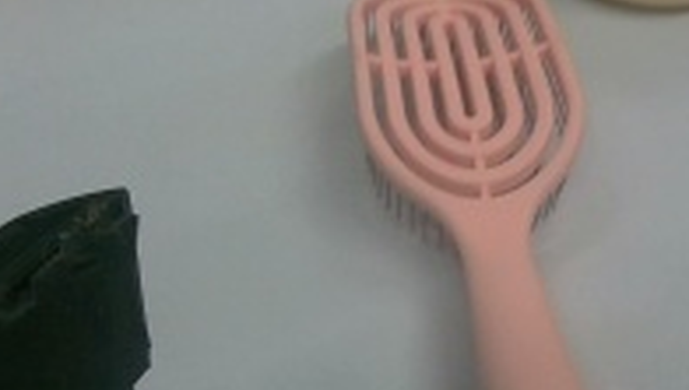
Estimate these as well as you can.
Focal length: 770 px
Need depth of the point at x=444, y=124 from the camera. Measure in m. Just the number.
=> 0.244
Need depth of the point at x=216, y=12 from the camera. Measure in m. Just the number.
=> 0.343
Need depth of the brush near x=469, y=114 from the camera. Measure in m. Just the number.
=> 0.246
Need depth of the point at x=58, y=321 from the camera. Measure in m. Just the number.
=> 0.076
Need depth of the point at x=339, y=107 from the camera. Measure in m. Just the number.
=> 0.295
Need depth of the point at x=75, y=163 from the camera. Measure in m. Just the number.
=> 0.288
